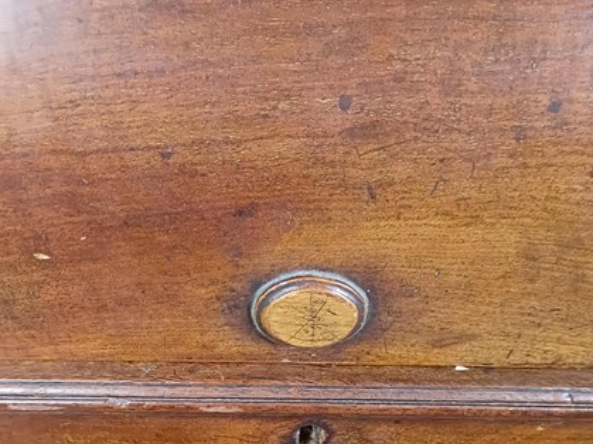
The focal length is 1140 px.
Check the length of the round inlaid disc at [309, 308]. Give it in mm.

50 millimeters

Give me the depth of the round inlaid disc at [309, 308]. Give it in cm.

49.0 centimeters

